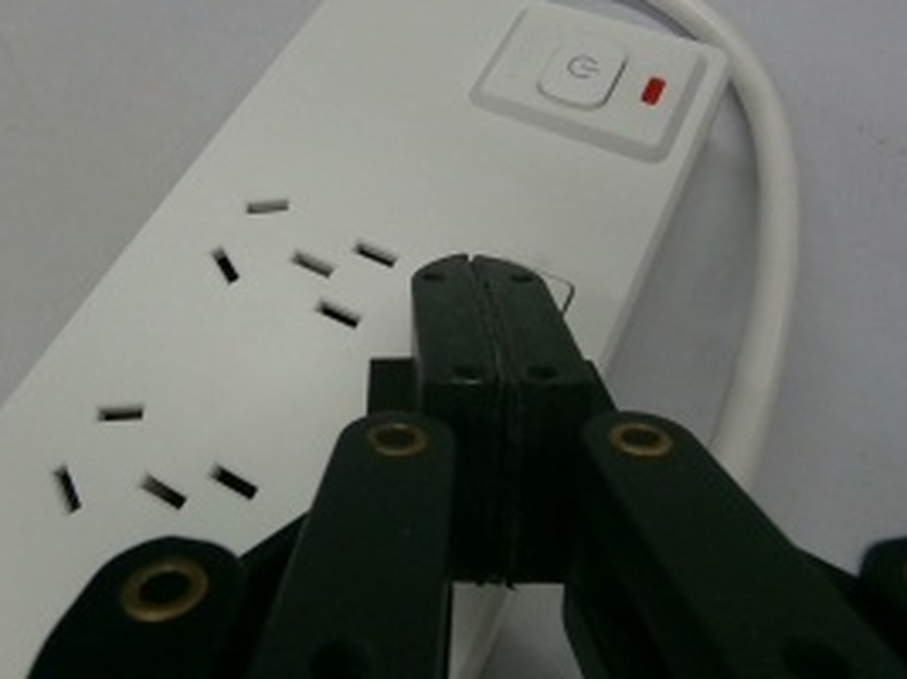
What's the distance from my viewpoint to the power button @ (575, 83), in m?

0.140m

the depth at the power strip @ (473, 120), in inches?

5.6in

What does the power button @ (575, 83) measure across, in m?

0.013m

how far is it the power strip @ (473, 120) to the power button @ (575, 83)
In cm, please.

2.1cm

